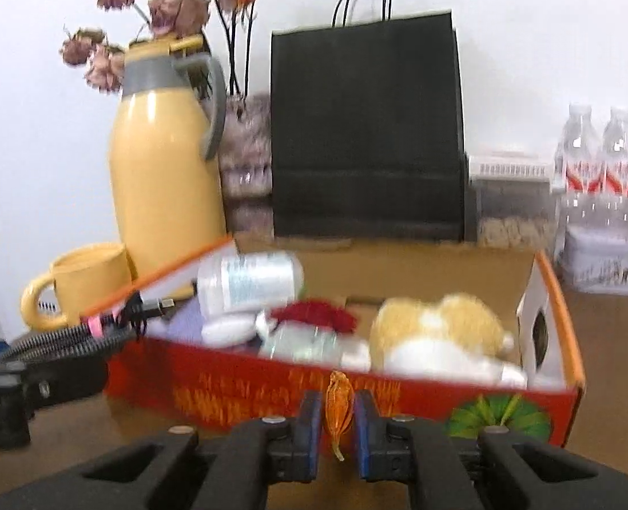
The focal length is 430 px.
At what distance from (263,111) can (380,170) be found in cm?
18.8

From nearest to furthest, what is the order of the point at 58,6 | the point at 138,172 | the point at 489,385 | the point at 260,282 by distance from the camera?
the point at 489,385, the point at 260,282, the point at 138,172, the point at 58,6

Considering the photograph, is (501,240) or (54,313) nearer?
(501,240)

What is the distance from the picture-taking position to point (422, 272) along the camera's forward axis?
1.334ft

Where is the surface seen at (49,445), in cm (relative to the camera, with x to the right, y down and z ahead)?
(-19.7, 13.3, 24.6)

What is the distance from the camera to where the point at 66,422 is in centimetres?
27.3

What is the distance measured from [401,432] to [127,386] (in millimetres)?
256

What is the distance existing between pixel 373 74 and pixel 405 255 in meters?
0.24

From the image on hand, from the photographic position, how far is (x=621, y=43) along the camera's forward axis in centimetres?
43.5

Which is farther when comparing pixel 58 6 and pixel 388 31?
pixel 58 6

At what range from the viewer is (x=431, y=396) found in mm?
189

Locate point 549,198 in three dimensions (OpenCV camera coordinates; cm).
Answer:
(27.1, -7.1, 44.0)

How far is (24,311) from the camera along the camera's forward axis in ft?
1.26

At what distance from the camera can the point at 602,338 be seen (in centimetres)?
33.0

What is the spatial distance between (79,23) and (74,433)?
930mm

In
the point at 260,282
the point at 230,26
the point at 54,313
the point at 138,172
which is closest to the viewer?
the point at 260,282

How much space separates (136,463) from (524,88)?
24.49 inches

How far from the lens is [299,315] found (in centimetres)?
27.5

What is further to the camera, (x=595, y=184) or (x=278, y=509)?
(x=595, y=184)

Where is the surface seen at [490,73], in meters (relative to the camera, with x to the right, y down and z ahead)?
(0.244, -0.264, 0.532)

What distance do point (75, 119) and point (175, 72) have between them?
568 millimetres

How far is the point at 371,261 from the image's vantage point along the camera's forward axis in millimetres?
425

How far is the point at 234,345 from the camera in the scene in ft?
0.97
